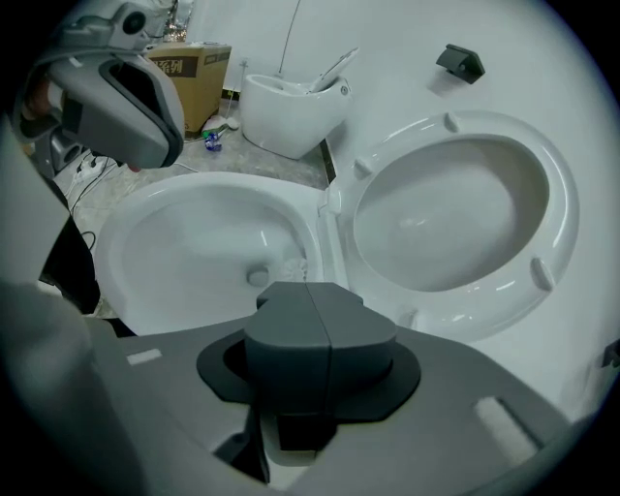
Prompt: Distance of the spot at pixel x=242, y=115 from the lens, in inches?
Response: Close to 28.5 inches.

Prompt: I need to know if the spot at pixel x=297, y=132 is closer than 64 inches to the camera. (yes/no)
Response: yes

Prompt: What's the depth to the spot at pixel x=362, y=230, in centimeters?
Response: It's about 25.6 centimeters away.

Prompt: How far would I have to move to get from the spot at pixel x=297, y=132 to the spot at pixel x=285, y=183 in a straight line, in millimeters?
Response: Straight line: 677 millimeters.

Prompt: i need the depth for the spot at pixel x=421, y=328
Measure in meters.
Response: Approximately 0.144 meters.

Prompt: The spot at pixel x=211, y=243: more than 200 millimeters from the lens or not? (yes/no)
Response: yes

